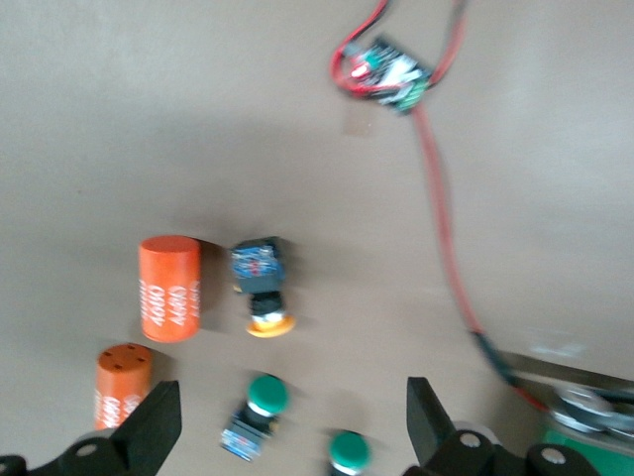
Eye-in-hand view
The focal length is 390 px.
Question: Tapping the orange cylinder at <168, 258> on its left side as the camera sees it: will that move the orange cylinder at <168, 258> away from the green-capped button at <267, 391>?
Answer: no

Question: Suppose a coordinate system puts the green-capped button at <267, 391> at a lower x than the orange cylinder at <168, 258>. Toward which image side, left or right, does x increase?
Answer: left

